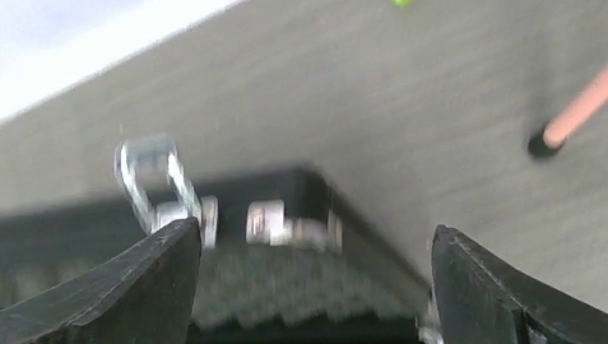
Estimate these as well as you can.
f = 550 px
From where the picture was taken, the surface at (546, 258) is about 36.9 centimeters away.
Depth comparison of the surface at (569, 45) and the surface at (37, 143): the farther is the surface at (37, 143).
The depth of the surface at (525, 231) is 37.8 centimeters.
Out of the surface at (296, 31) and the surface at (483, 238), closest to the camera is the surface at (483, 238).
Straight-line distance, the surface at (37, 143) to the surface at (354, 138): 35.2 centimeters.
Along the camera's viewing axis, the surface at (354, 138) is 44.3 centimeters out.
